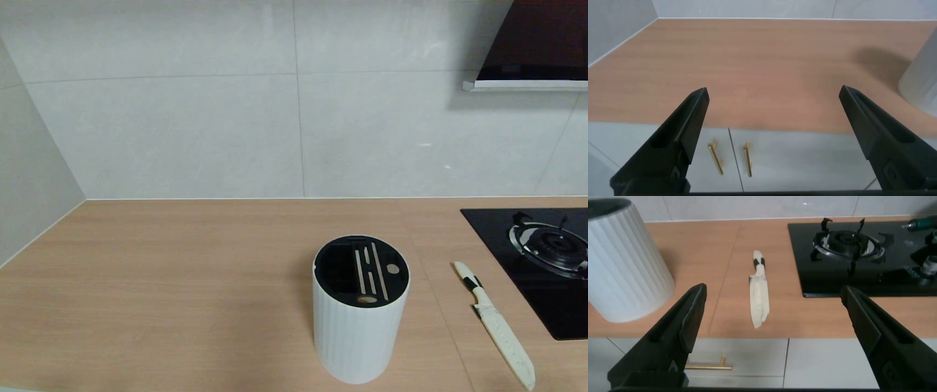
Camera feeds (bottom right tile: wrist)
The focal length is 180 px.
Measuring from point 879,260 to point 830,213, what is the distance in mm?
387

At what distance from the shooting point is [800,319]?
0.374 meters

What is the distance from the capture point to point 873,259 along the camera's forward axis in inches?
19.82

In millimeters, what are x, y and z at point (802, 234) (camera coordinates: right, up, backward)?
(141, 203, -611)

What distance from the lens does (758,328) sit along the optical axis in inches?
14.17

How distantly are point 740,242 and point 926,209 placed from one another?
824 millimetres

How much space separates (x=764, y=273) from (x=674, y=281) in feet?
0.752

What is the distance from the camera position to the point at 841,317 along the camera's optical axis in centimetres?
37.3

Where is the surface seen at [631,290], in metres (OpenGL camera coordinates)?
(-0.248, 0.005, -0.337)

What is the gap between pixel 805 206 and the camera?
2.507 ft

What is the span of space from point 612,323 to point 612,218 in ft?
0.722

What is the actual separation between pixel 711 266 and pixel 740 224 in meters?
0.273

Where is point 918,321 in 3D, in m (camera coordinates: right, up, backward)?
(0.311, -0.058, -0.353)

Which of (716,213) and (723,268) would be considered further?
(716,213)

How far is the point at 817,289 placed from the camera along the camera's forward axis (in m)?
0.421

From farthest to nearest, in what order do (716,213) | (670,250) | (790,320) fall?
(716,213) > (670,250) > (790,320)

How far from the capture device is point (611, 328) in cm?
36.7

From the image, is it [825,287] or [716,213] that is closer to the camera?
[825,287]

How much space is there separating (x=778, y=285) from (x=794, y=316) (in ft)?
0.312

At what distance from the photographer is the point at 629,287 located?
1.089 ft

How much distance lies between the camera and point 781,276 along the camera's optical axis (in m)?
0.461

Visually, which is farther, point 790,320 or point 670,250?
point 670,250

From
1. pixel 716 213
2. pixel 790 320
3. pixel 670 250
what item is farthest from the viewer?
pixel 716 213
